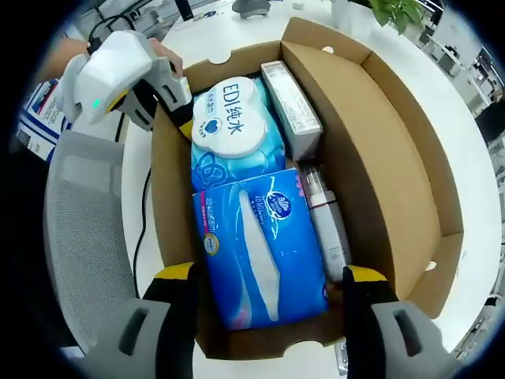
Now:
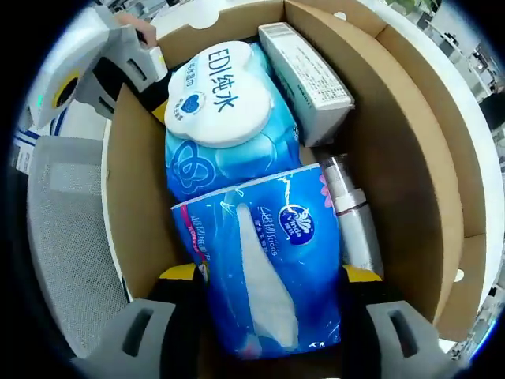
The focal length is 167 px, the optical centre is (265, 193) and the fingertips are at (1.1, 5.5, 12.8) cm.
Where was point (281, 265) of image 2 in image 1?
[268, 232]
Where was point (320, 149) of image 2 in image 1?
[305, 162]
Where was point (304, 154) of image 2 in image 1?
[290, 165]
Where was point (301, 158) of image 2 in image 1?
[286, 167]
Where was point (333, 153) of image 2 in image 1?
[314, 164]
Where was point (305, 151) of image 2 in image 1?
[292, 163]
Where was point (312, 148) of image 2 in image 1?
[298, 161]
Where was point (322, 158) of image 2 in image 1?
[304, 168]
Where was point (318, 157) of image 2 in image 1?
[301, 167]
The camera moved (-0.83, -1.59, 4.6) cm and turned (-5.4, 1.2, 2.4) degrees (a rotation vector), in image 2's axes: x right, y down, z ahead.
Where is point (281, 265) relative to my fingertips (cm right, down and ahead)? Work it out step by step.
Match in image 1: (268, 232)
Lens distortion: too large to triangulate
Depth ≈ 7.8 cm
Right of the camera ≈ 0.8 cm
Down from the camera ≈ 3.6 cm
From the fingertips = (right, down, depth) - fingertips = (0.8, 3.6, 7.8) - (1.1, 5.5, 12.8) = (-0.3, -1.9, -5.0) cm
Is that point where the fingertips would close? no
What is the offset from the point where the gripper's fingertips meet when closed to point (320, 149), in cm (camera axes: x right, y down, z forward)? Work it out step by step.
Match in image 1: (305, 162)
Lens distortion: too large to triangulate
Depth ≈ 13.6 cm
Right of the camera ≈ 4.8 cm
Down from the camera ≈ -3.8 cm
From the fingertips = (right, down, depth) - fingertips = (4.8, -3.8, 13.6) - (1.1, 5.5, 12.8) = (3.7, -9.3, 0.8) cm
Is that point where the fingertips would close? no
